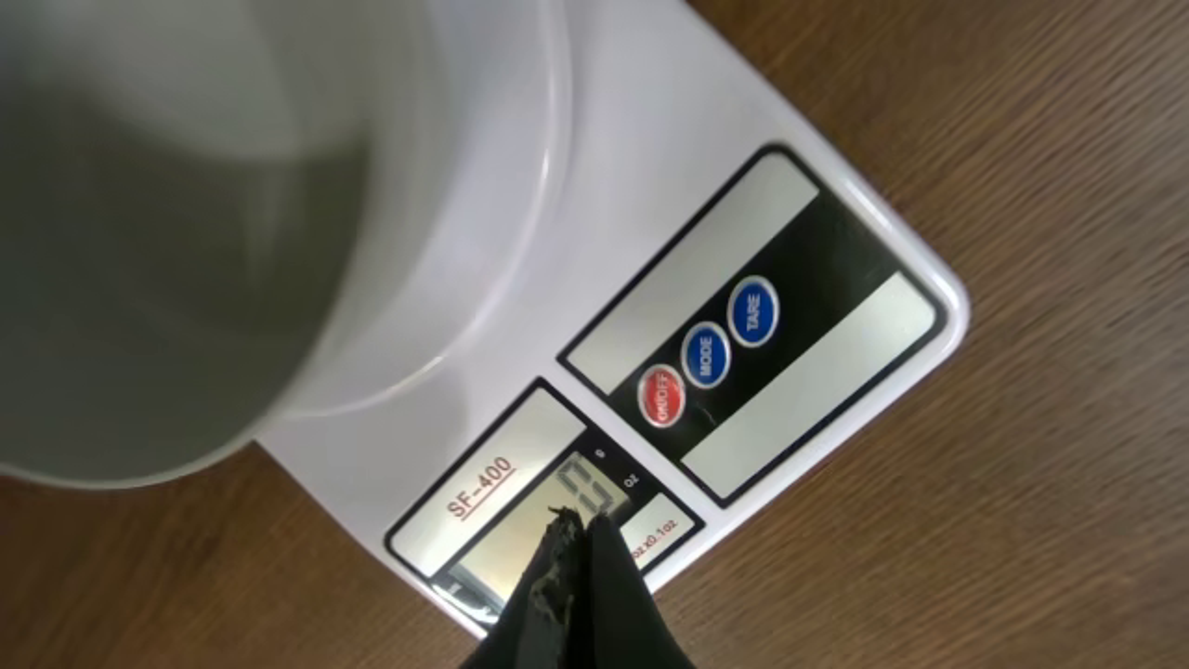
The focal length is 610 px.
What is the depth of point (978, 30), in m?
0.129
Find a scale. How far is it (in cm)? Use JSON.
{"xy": [699, 305], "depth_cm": 13.4}
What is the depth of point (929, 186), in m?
0.138
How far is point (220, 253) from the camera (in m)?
0.132
